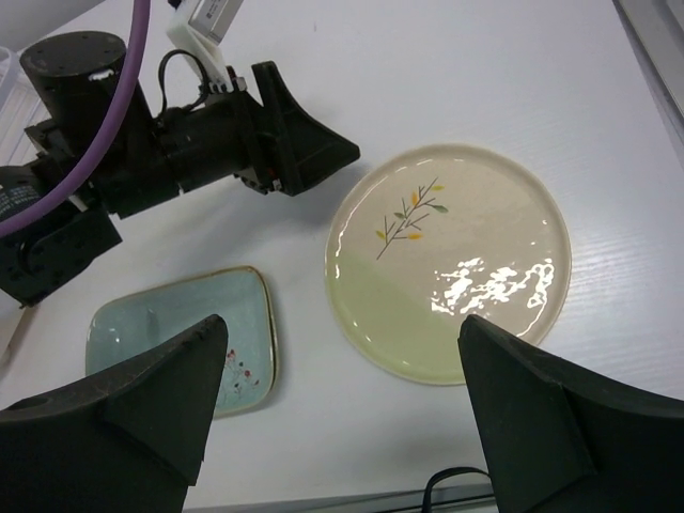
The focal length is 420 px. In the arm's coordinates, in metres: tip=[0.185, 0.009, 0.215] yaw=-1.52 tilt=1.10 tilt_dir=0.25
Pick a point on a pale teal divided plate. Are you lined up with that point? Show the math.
Pale teal divided plate: at (134, 323)
Where the gripper would land if lowered vertically: (442, 340)
Error right in the image ≈ -0.312 m
Error up in the image ≈ 0.023 m
Image right, in the arm's axes = (cos(yaw), sin(yaw)) = (cos(-1.52), sin(-1.52)) = (0.051, -0.999)
Image up, in the arm's axes = (-sin(yaw), cos(yaw)) = (0.999, 0.051)
Move = error right × image right + error up × image up = -0.312 × (0.051, -0.999) + 0.023 × (0.999, 0.051) = (0.007, 0.313) m
New position = tip + move = (0.185, 0.009) + (0.007, 0.313) = (0.192, 0.322) m
Distance to move = √(0.007² + 0.313²) = 0.313 m
Lined up (within 0.02 m)? 0.313 ≥ 0.02, so no
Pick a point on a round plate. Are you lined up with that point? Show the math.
Round plate: at (450, 234)
Where the gripper would land if lowered vertically: (442, 340)
Error right in the image ≈ 0.013 m
Error up in the image ≈ 0.091 m
Image right, in the arm's axes = (cos(yaw), sin(yaw)) = (cos(-1.52), sin(-1.52)) = (0.051, -0.999)
Image up, in the arm's axes = (-sin(yaw), cos(yaw)) = (0.999, 0.051)
Move = error right × image right + error up × image up = 0.013 × (0.051, -0.999) + 0.091 × (0.999, 0.051) = (0.092, -0.008) m
New position = tip + move = (0.185, 0.009) + (0.092, -0.008) = (0.277, 0.001) m
Distance to move = √(0.092² + (-0.008)²) = 0.092 m
Lined up (within 0.02 m)? 0.092 ≥ 0.02, so no
